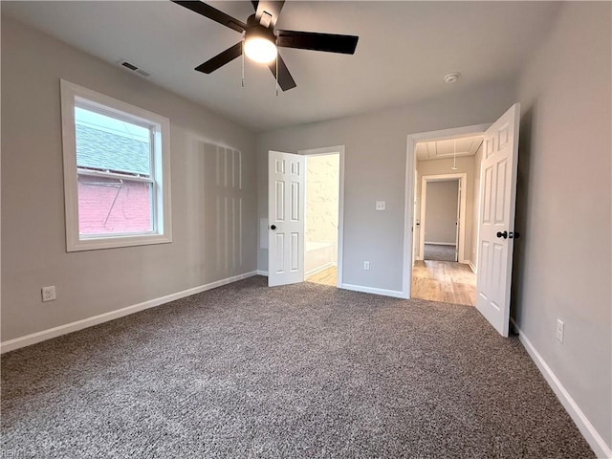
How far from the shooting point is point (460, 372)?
5.75 ft

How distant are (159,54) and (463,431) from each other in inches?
134

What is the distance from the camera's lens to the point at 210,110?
351 centimetres

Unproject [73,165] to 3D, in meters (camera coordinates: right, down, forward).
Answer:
(-2.01, -0.55, 2.25)

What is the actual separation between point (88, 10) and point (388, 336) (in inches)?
132

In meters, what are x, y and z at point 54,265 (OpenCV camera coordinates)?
(-2.10, 0.30, 2.18)

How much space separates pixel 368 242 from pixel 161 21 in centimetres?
304

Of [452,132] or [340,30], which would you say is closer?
[340,30]

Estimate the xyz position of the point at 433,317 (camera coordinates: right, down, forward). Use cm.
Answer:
(131, 91, 269)

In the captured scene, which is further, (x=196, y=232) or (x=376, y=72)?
(x=196, y=232)

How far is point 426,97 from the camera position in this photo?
9.93 ft

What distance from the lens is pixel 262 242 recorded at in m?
4.48

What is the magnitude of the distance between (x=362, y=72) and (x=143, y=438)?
10.1 ft

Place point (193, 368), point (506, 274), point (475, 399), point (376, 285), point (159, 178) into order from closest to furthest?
point (475, 399) < point (193, 368) < point (506, 274) < point (159, 178) < point (376, 285)

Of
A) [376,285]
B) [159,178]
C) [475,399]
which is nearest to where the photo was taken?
[475,399]

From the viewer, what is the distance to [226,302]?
10.2 feet

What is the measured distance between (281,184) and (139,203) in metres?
1.81

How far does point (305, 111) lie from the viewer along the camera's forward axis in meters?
3.49

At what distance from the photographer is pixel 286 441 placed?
121cm

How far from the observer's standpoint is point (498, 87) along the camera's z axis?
2744mm

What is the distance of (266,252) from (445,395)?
11.0ft

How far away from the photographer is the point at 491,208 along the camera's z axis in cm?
259

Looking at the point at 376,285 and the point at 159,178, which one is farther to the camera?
the point at 376,285
